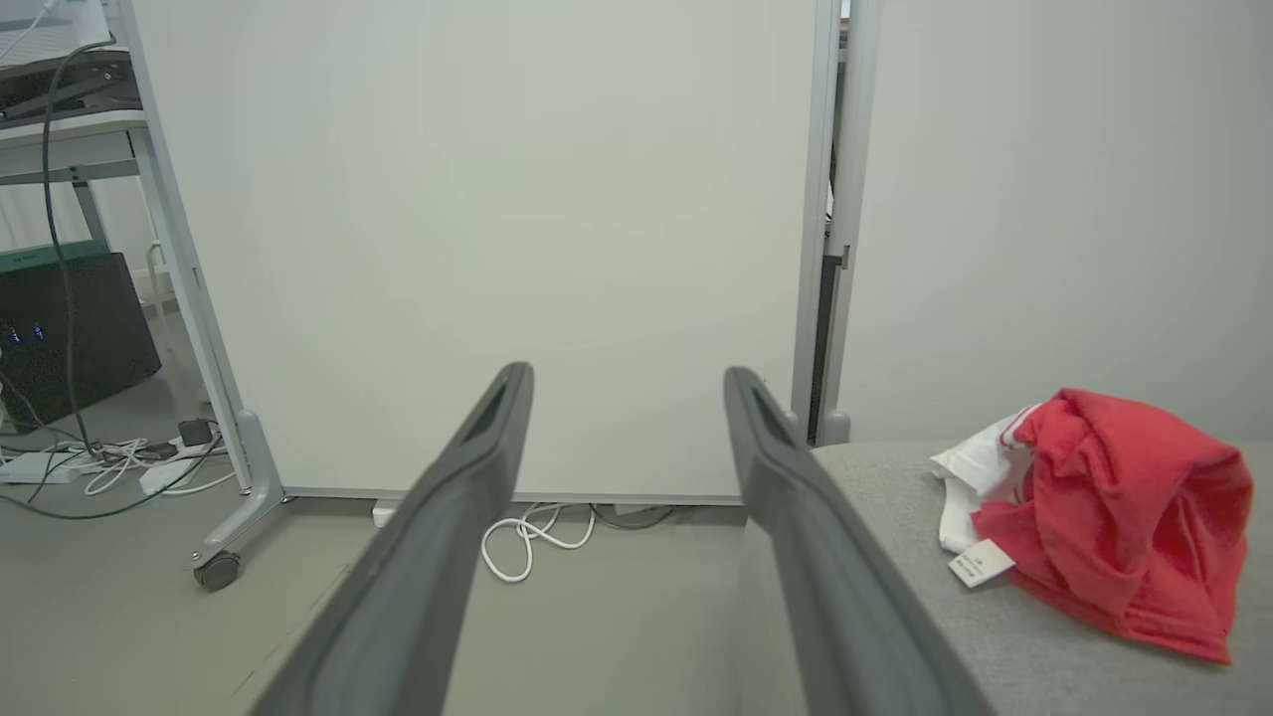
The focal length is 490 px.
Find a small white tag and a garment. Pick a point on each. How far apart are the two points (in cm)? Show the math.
Small white tag: pixel (983, 563), depth ≈ 29.3 cm
Garment: pixel (1120, 535), depth ≈ 22.6 cm
Difference in the image plane ≈ 4.6 cm
Depth difference = 29.3 - 22.6 = 6.7 cm
Total distance = √(difference in the image plane² + depth difference²) = √(4.6² + 6.7²) = 8.1 cm
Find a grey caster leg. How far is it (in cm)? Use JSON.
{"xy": [214, 563], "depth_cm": 78.2}
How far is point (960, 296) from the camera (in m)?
0.686
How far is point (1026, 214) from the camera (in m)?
0.635
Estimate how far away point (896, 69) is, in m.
0.593
